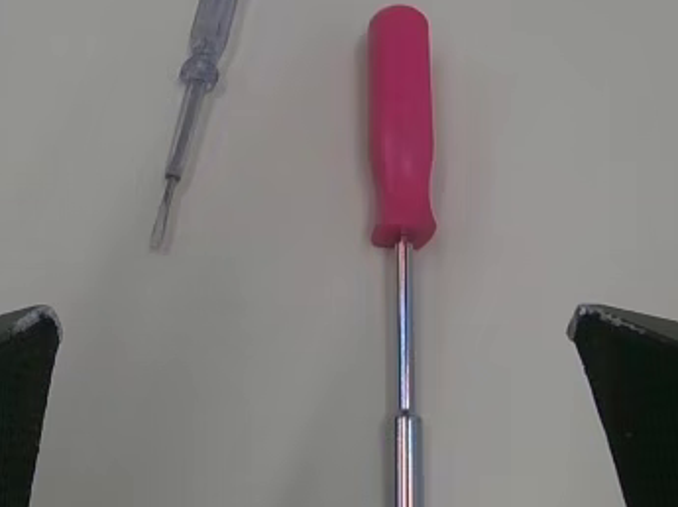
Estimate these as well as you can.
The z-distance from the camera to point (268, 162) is 24.8 centimetres.
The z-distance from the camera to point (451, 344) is 23.2 centimetres.
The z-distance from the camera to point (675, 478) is 8.3 centimetres.
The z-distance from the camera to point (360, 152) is 25.5 centimetres.
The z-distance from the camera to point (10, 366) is 8.0 centimetres.
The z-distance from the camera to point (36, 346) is 9.0 centimetres.
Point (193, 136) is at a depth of 24.8 centimetres.
